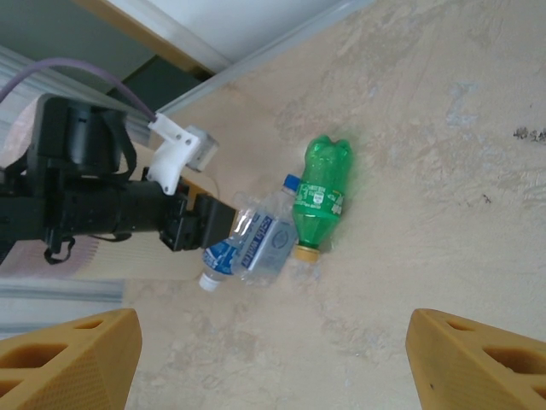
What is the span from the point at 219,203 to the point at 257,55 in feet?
1.370

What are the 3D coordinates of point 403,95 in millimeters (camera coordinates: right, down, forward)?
(170, -137, 427)

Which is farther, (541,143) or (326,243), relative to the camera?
(326,243)

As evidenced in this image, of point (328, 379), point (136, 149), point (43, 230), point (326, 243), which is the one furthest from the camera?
point (136, 149)

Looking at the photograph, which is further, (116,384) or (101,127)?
(101,127)

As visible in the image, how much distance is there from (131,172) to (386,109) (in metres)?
0.322

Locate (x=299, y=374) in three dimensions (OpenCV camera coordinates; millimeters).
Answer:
(37, 219, 426)

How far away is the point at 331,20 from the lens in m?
0.551

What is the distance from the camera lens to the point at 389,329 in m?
0.368

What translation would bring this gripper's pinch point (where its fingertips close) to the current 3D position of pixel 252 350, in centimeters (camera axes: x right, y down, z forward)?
(-2.8, 18.1, 39.4)

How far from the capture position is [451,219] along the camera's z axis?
13.93 inches

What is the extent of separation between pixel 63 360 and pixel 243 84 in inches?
26.02

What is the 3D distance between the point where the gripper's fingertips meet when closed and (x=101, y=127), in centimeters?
26.0

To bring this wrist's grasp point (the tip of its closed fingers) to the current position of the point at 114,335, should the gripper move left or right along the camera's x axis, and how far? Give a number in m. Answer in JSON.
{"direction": "left", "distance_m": 0.039}

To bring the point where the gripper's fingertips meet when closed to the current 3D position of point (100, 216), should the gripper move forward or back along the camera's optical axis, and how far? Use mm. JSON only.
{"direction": "forward", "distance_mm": 211}

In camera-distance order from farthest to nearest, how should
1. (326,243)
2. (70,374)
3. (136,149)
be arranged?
(136,149) > (326,243) > (70,374)

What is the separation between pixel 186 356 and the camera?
0.579 metres

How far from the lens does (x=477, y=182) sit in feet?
1.135

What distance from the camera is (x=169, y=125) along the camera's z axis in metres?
0.366

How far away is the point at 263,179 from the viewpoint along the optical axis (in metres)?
0.562

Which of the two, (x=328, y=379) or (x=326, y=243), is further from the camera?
(x=326, y=243)

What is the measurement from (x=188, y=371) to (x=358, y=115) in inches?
19.45

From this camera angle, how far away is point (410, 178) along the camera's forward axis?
395mm

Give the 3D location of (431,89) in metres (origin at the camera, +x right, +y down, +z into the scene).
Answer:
(0.194, -0.138, 0.405)

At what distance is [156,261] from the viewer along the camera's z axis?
1.729 feet

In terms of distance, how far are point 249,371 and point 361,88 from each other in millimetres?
435

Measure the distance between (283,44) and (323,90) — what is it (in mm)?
163
